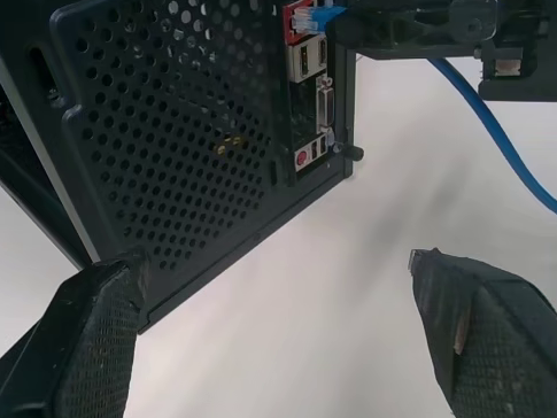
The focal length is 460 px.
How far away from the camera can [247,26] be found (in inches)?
8.28

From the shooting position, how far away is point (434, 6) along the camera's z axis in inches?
6.80

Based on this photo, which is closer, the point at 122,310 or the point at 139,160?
the point at 122,310

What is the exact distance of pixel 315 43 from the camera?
0.25m

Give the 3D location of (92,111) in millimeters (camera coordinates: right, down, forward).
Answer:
(-73, -38, 173)

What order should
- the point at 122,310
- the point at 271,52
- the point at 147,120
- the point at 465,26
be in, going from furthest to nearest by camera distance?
1. the point at 271,52
2. the point at 147,120
3. the point at 465,26
4. the point at 122,310

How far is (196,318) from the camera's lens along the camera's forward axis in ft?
0.83

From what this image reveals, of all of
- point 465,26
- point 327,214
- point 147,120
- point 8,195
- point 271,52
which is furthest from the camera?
point 8,195

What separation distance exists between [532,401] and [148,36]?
171 millimetres

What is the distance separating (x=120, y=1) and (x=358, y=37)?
0.326 feet

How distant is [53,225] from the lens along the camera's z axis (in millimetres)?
302

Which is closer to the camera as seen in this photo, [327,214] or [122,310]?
[122,310]

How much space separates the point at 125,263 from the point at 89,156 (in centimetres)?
10.7

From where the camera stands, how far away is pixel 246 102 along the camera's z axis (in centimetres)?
23.0

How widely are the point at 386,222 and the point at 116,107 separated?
187 millimetres

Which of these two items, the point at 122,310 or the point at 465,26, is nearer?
the point at 122,310

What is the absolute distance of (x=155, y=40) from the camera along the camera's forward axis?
181mm

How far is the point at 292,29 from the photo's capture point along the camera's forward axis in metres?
0.23

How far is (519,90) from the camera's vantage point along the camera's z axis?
172mm

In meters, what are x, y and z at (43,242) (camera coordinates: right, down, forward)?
(-0.169, 0.024, 0.311)

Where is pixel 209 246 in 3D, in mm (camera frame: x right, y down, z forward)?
(-40, 22, 257)

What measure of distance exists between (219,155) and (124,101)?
0.210ft

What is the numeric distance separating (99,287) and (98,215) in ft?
0.42
